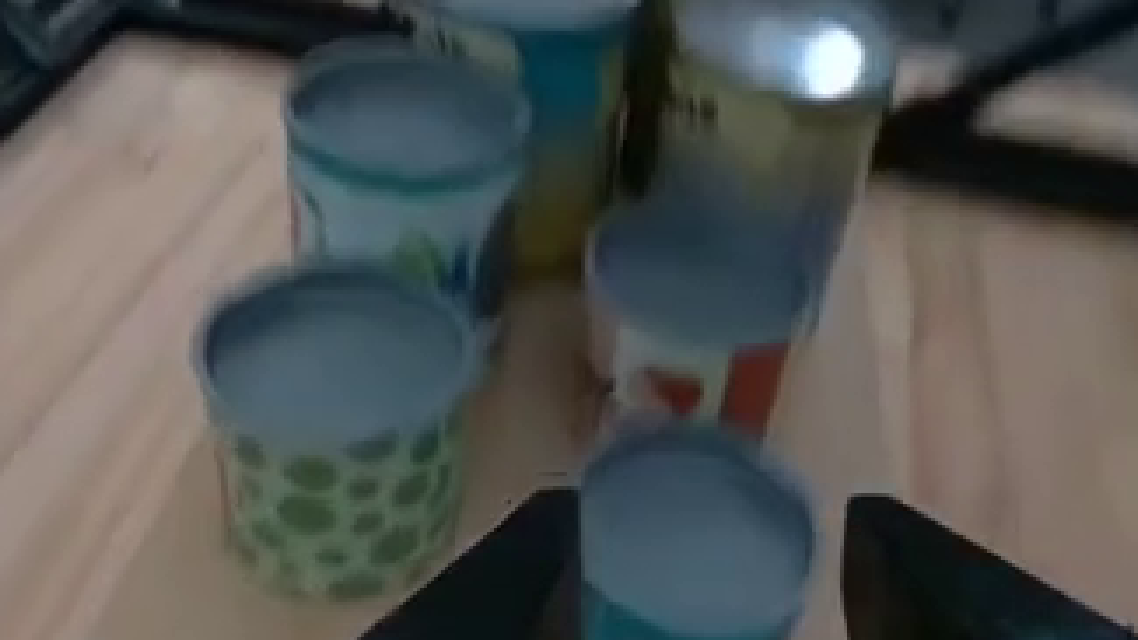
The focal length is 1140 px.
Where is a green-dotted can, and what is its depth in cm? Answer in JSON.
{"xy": [337, 361], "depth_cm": 26.8}
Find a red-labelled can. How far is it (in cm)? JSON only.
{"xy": [698, 292], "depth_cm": 30.7}
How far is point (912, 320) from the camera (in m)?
0.633
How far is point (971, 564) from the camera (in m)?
0.089
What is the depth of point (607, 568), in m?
0.263
